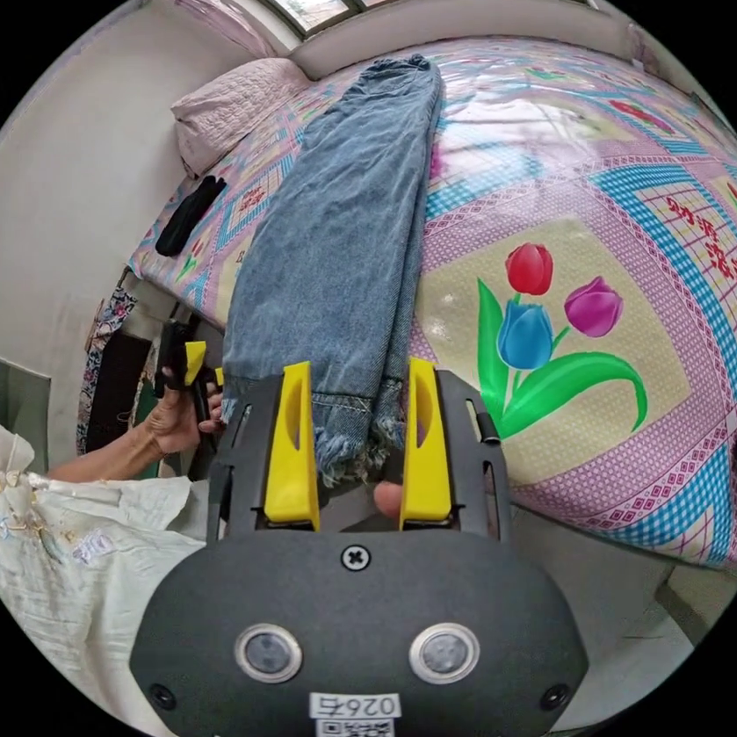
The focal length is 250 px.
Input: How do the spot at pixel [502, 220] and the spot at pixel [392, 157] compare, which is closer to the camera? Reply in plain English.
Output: Of the spot at pixel [502, 220] and the spot at pixel [392, 157], the shallower in depth is the spot at pixel [502, 220].
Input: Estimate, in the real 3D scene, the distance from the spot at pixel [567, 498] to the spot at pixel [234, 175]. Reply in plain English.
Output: Straight-line distance, the spot at pixel [567, 498] to the spot at pixel [234, 175]: 1.228 m.
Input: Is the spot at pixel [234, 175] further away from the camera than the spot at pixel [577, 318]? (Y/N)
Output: Y
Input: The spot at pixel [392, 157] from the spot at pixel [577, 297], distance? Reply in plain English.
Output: The spot at pixel [392, 157] and the spot at pixel [577, 297] sit about 0.278 m from each other.
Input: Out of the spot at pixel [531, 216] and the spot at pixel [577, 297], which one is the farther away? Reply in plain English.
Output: Checking the spot at pixel [531, 216] against the spot at pixel [577, 297], the farther from the camera turns out to be the spot at pixel [531, 216].
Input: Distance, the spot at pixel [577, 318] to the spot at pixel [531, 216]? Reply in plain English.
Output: From the spot at pixel [577, 318] to the spot at pixel [531, 216] it is 0.108 m.
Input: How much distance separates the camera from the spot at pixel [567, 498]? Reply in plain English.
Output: The distance from the camera to the spot at pixel [567, 498] is 0.118 m.
